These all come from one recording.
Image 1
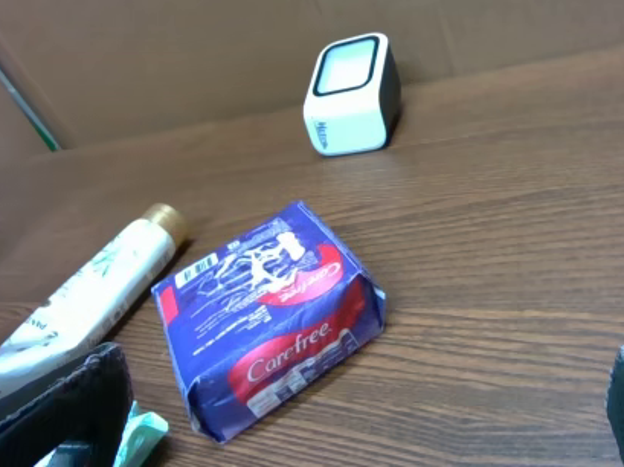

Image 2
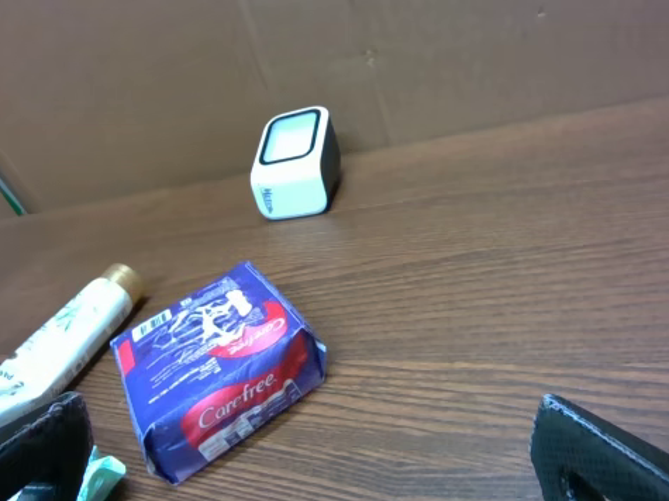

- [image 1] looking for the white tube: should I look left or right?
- Left.
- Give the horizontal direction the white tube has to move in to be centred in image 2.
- Right.
